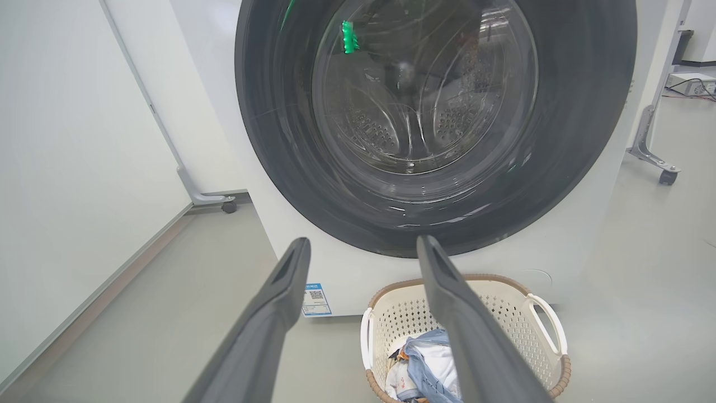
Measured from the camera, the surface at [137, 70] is 89.2 cm away.
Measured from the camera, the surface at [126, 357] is 60.7 cm away.
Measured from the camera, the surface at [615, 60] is 27.8 cm away.
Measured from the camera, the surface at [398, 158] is 44.1 cm away.
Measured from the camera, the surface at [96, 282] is 76.7 cm away.
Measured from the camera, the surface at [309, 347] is 56.7 cm away.
